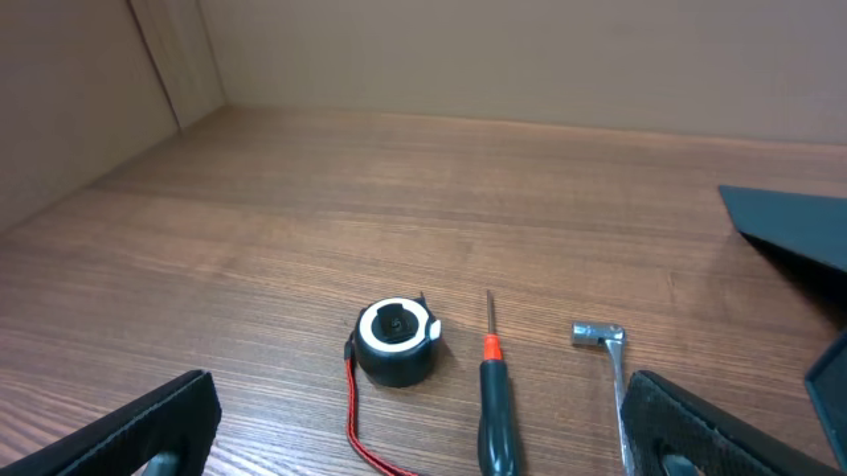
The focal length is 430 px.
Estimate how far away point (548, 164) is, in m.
0.497
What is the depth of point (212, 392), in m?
0.094
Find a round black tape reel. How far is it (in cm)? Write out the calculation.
Position in the image: (399, 328)
Endpoints: (397, 298), (397, 386)
Size in pixels = 386 - 298 = 88 px
True size ≈ 5.5 cm
Distance = focal length · true size / size in pixels = 430 · 5.5 / 88 = 26.9 cm
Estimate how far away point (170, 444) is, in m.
0.078
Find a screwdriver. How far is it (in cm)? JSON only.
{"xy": [498, 455], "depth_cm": 21.9}
